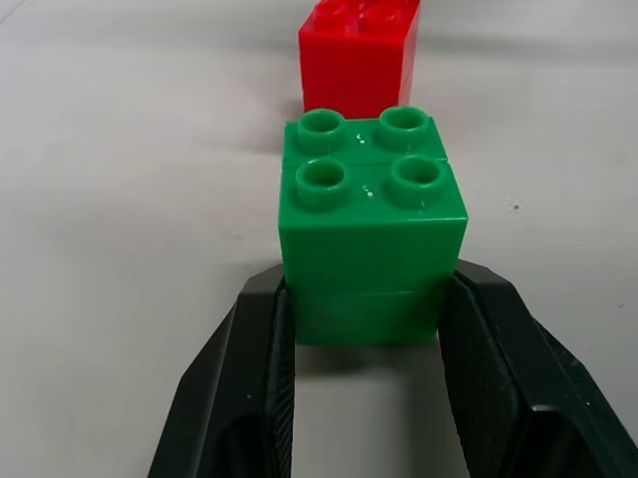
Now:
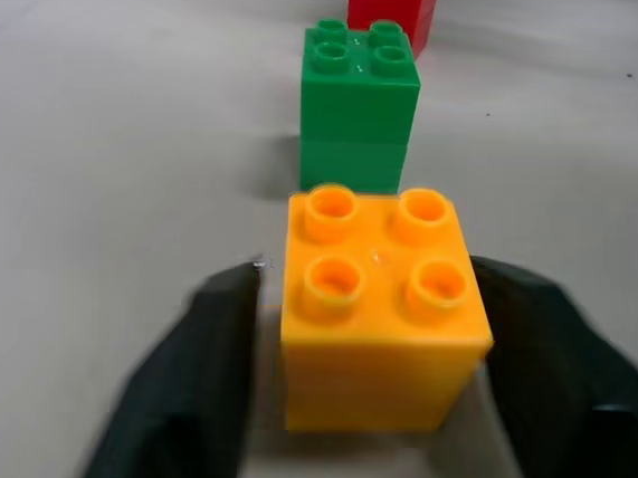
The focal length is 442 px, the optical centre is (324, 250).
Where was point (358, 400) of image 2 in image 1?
moved
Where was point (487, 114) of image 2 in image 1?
[522, 201]
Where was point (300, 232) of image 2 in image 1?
moved
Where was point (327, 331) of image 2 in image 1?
moved
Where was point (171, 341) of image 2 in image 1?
on the gripper
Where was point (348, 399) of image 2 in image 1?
moved
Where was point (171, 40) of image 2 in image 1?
[78, 149]
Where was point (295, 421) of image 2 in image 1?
moved
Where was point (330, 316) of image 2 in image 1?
moved
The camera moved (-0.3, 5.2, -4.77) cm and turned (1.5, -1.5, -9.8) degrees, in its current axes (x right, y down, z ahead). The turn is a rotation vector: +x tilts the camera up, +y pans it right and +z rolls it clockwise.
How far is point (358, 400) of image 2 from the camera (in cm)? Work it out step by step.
In image 1: it moved, so can't triangulate
Estimated depth ≈ 8.1 cm
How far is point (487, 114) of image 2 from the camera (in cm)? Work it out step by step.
In image 1: (522, 201)
Lens distortion: small
With the camera's turn undone = (522, 201) rotated by (-1.5, 1.5, 9.8) degrees = (540, 248)
Parallax in y = 248 − 114 = 134 px
Pixels from centre = 248 − 250 = -2 px
Depth = (focal length × move down − pixels from centre × move ahead) ÷ parallax = (442 × 5.2 − (-2) × (-4.77)) ÷ 134 = (2298.4 − 9.54) ÷ 134 = 2288.86 ÷ 134 = 17.1 cm
